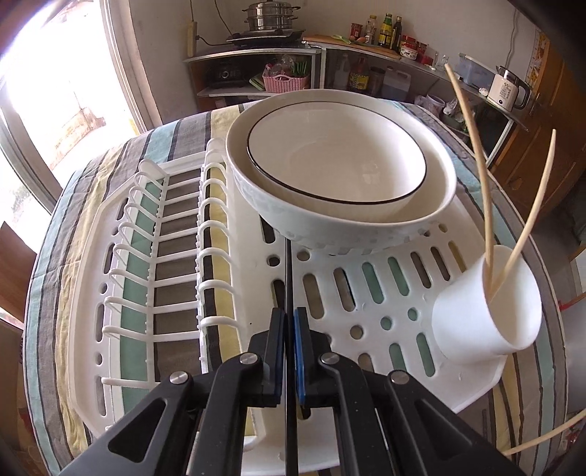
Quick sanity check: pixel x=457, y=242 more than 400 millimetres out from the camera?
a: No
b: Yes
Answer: a
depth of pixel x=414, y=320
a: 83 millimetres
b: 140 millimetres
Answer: b
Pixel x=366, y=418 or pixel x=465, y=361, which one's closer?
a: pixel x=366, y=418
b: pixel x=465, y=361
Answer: a
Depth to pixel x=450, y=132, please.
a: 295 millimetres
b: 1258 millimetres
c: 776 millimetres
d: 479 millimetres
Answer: a
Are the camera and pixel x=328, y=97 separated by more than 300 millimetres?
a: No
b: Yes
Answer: a
